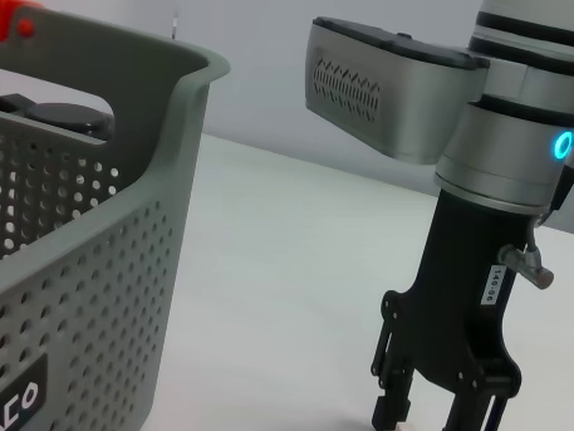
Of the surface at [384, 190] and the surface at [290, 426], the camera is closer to the surface at [290, 426].
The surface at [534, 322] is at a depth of 600mm.
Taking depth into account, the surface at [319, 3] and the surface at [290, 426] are 542mm apart.
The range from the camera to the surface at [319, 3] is 839mm.
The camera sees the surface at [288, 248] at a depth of 645mm.
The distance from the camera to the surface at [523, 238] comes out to 328mm.
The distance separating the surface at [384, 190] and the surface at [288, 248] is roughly 219mm.
